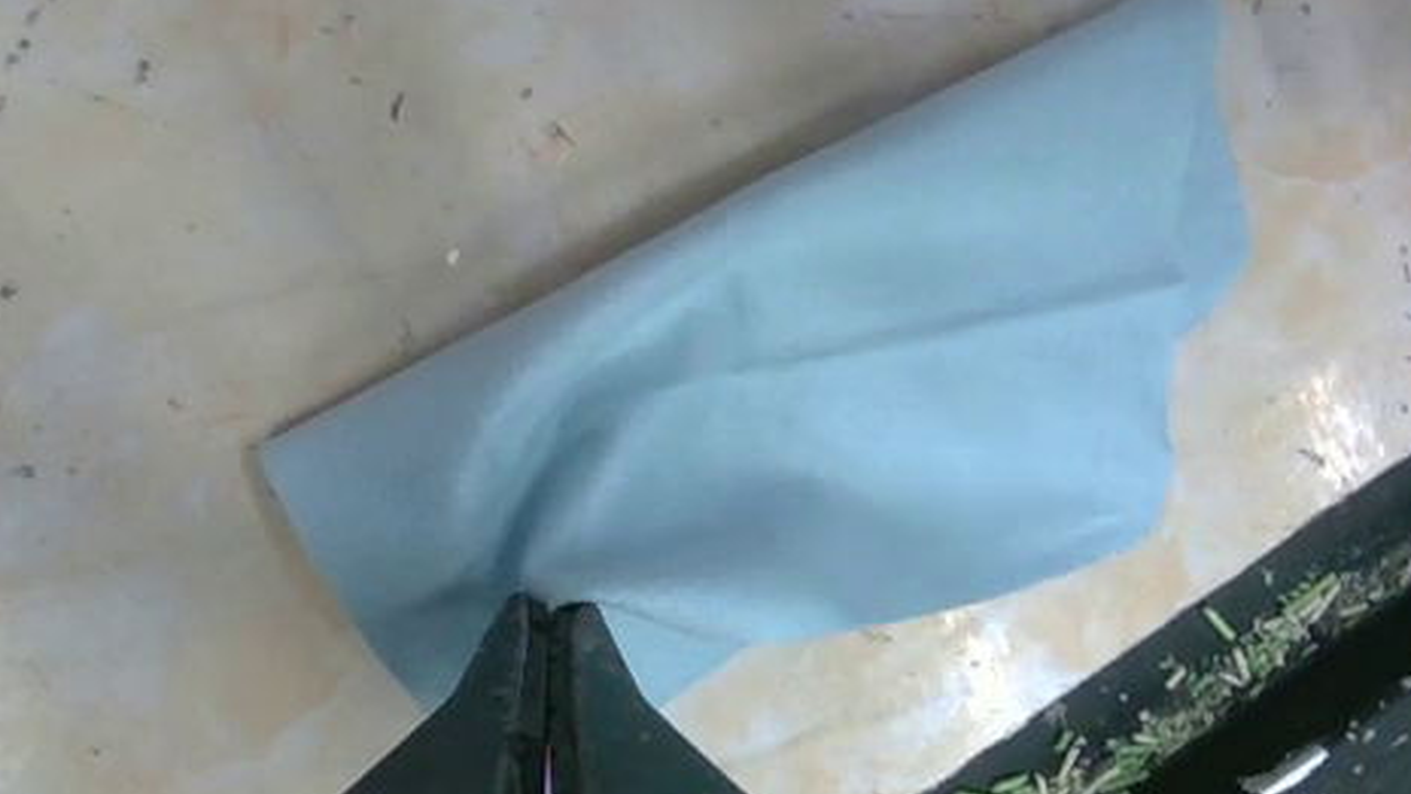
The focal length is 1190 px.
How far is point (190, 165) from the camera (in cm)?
13.6
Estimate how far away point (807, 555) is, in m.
0.163
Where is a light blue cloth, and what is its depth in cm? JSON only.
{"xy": [868, 400], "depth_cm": 16.5}
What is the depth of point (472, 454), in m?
0.147
